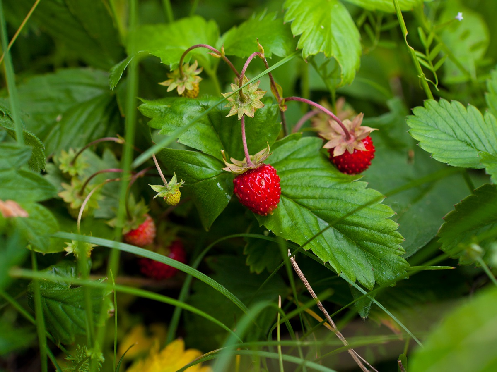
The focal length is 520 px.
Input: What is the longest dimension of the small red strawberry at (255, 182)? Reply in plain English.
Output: Roughly 0.020 m at its longest.
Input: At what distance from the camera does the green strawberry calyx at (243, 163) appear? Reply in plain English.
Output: It's about 0.132 m away.
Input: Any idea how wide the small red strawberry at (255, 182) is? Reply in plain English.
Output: Approximately 0.011 m.
